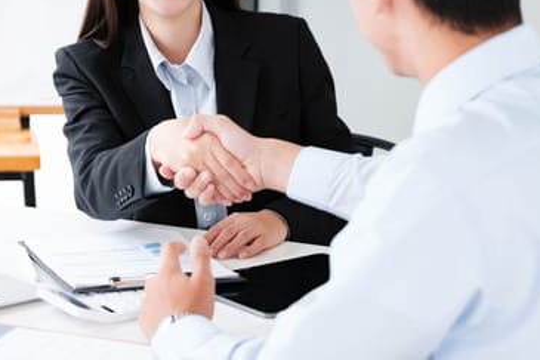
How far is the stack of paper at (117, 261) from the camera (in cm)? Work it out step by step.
Edge pixels: (21, 242), (240, 280)
Real size across the view ≈ 27.6 cm
Apparent size = √((240 − 21)² + (280 − 242)²) = 222 px
Focal length ≈ 1700 px
Depth = focal length × real size ÷ apparent size = 1700 × 27.6 ÷ 222 = 211.4 cm
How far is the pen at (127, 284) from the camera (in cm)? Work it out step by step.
Edge pixels: (109, 281), (147, 280)
Real size across the view ≈ 4.5 cm
Apparent size = √((147 − 109)² + (281 − 280)²) = 38 px
Depth = focal length × real size ÷ apparent size = 1700 × 4.5 ÷ 38 = 201.3 cm
